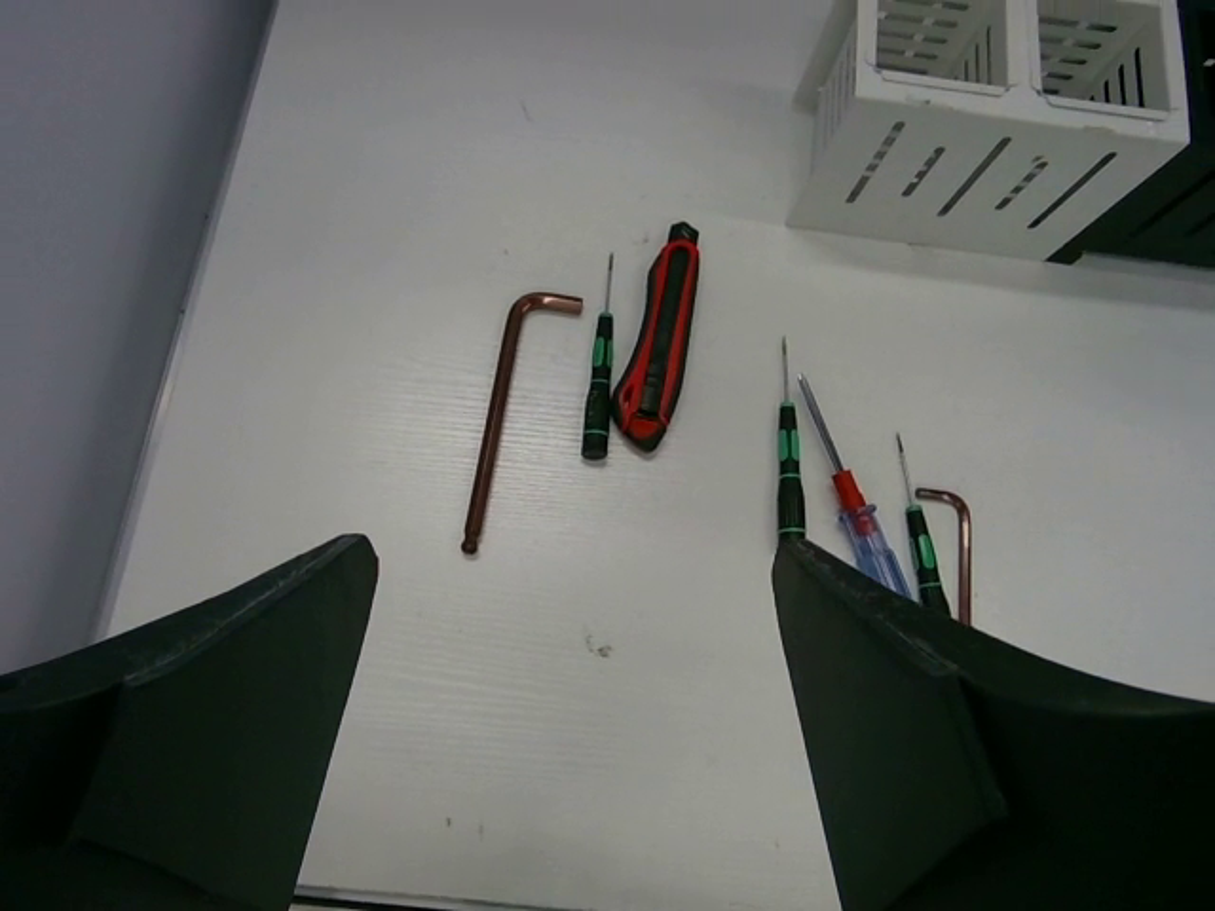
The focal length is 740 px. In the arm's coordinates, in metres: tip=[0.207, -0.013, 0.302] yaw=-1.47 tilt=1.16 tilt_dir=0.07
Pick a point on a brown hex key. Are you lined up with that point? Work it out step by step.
Brown hex key: pixel (498, 420)
Where the gripper would land if it went straight down: (561, 635)
Gap right in the image ≈ -0.041 m
Gap up in the image ≈ 0.130 m
Image right, in the arm's axes = (cos(yaw), sin(yaw)) = (cos(-1.47), sin(-1.47)) = (0.101, -0.995)
Image up, in the arm's axes = (-sin(yaw), cos(yaw)) = (0.995, 0.101)
Move = gap right * image right + gap up * image up = -0.041 * (0.101, -0.995) + 0.130 * (0.995, 0.101) = (0.125, 0.054) m
New position = tip + move = (0.207, -0.013) + (0.125, 0.054) = (0.332, 0.041) m
Distance to move = sqrt(0.125^2 + 0.054^2) = 0.136 m
Lined up (within 0.02 m)? 0.136 >= 0.02, so no
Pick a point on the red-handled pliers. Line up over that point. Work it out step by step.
Red-handled pliers: pixel (659, 342)
Where the gripper would land if it went straight down: (561, 635)
Gap right in the image ≈ 0.058 m
Gap up in the image ≈ 0.179 m
Image right, in the arm's axes = (cos(yaw), sin(yaw)) = (cos(-1.47), sin(-1.47)) = (0.101, -0.995)
Image up, in the arm's axes = (-sin(yaw), cos(yaw)) = (0.995, 0.101)
Move = gap right * image right + gap up * image up = 0.058 * (0.101, -0.995) + 0.179 * (0.995, 0.101) = (0.184, -0.040) m
New position = tip + move = (0.207, -0.013) + (0.184, -0.040) = (0.391, -0.053) m
Distance to move = sqrt(0.184^2 + (-0.040)^2) = 0.188 m
Lined up before the move (within 0.02 m)? 0.188 >= 0.02, so no
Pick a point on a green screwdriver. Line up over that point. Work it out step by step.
Green screwdriver: pixel (602, 371)
Where the gripper would land if it went straight down: (561, 635)
Gap right in the image ≈ 0.023 m
Gap up in the image ≈ 0.161 m
Image right, in the arm's axes = (cos(yaw), sin(yaw)) = (cos(-1.47), sin(-1.47)) = (0.101, -0.995)
Image up, in the arm's axes = (-sin(yaw), cos(yaw)) = (0.995, 0.101)
Move = gap right * image right + gap up * image up = 0.023 * (0.101, -0.995) + 0.161 * (0.995, 0.101) = (0.163, -0.007) m
New position = tip + move = (0.207, -0.013) + (0.163, -0.007) = (0.370, -0.020) m
Distance to move = sqrt(0.163^2 + (-0.007)^2) = 0.163 m
Lined up before the move (within 0.02 m)? 0.163 >= 0.02, so no
